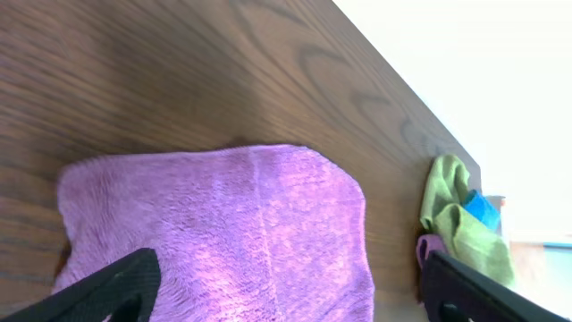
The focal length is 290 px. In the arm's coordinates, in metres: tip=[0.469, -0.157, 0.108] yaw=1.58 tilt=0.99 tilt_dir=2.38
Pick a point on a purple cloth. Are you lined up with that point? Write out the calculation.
Purple cloth: pixel (245, 214)
Going straight down, the gripper lands at: (145, 241)
Offset right in the picture ≈ 0.073 m
Offset up in the picture ≈ 0.017 m
Picture right, in the arm's axes = (cos(yaw), sin(yaw)) = (cos(1.58), sin(1.58)) = (-0.009, 1.000)
Picture up, in the arm's axes = (-sin(yaw), cos(yaw)) = (-1.000, -0.009)
Move = offset right * picture right + offset up * picture up = 0.073 * (-0.009, 1.000) + 0.017 * (-1.000, -0.009) = (-0.018, 0.073) m
New position = tip + move = (0.469, -0.157) + (-0.018, 0.073) = (0.451, -0.084) m
Distance to move = sqrt((-0.018)^2 + 0.073^2) = 0.075 m
Lined up (within 0.02 m)? 0.075 >= 0.02, so no
